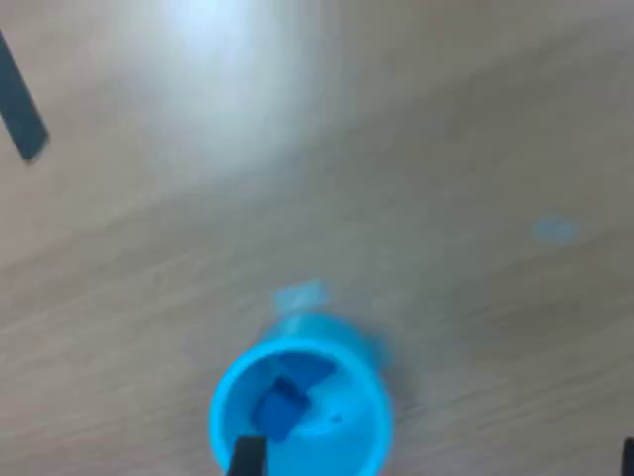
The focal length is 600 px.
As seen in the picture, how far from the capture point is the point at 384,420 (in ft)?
1.06

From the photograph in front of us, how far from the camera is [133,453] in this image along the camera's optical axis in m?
0.42

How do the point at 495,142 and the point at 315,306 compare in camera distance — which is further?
the point at 315,306

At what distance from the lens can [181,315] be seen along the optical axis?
1.299 feet

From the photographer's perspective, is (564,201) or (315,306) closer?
(564,201)

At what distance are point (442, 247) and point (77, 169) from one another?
0.755ft

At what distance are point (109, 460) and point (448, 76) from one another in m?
0.34

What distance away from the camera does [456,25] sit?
33.9 cm

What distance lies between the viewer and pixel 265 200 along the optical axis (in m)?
0.37

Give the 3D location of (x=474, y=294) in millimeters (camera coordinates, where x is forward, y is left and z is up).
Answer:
(376, -98, -33)

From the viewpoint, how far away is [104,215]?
1.260ft

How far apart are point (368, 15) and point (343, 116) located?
0.186 feet

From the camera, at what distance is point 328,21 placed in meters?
0.34

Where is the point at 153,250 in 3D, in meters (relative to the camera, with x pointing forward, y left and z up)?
(0.387, 0.104, -0.007)

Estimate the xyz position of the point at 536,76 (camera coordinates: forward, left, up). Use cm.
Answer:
(34.2, -12.3, 9.1)

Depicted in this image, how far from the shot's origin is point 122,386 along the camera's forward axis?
0.41m

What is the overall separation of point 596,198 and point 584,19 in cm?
10.0

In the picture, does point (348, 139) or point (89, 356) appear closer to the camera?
point (348, 139)

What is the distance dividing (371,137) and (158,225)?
14.4 centimetres

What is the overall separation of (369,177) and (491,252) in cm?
8.7

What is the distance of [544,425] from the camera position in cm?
39.2
